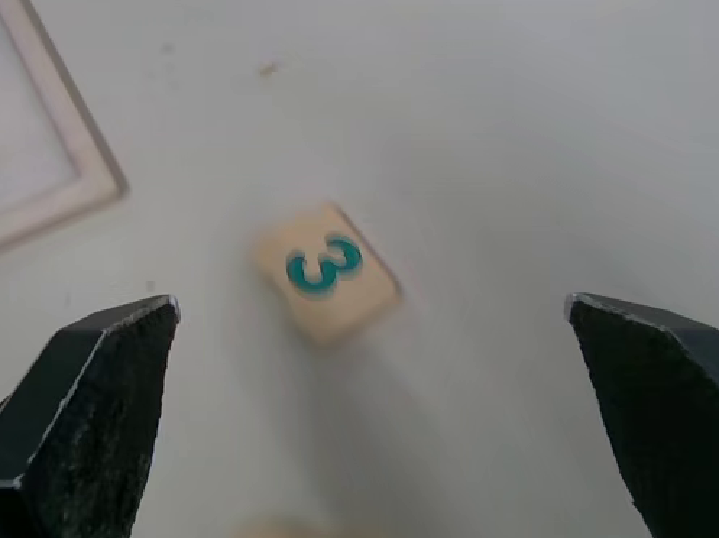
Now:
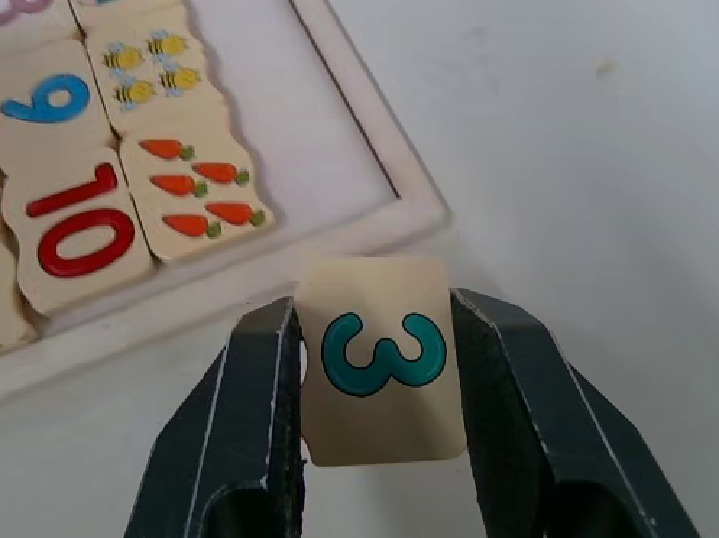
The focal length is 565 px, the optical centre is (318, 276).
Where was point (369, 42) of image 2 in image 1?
[72, 61]
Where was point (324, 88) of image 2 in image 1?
[28, 99]
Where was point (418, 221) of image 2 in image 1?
[95, 195]
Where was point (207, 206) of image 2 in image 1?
out of view
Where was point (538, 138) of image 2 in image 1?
[203, 123]
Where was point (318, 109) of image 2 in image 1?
[21, 115]
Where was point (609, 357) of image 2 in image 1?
[240, 283]
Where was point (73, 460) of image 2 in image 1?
out of view
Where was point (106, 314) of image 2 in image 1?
out of view
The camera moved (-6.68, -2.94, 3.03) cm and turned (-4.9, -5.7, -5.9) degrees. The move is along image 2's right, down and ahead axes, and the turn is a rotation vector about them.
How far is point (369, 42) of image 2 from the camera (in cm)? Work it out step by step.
Same point in image 1: (72, 61)
Lens distortion: small
Corrected for the turn = (72, 61) rotated by (4.9, 5.7, 5.9) degrees = (154, -9)
Shift in x = 154 - 369 = -215 px
Pixels from centre = 154 - 318 = -164 px
Depth = (focal length * move right - pixels from centre * move ahead) / shift = (565 * (-6.68) - (-164) * 3.03) / (-215) = (-3774.2 - (-496.92)) / (-215) = -3277.28 / (-215) = 15.2 cm
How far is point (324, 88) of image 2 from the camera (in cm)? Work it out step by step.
Same point in image 1: (28, 99)
Lens distortion: small
Corrected for the turn = (28, 99) rotated by (4.9, 5.7, 5.9) degrees = (109, 27)
Shift in x = 109 - 324 = -215 px
Pixels from centre = 109 - 318 = -209 px
Depth = (focal length * move right - pixels from centre * move ahead) / shift = (565 * (-6.68) - (-209) * 3.03) / (-215) = (-3774.2 - (-633.27)) / (-215) = -3140.93 / (-215) = 14.6 cm
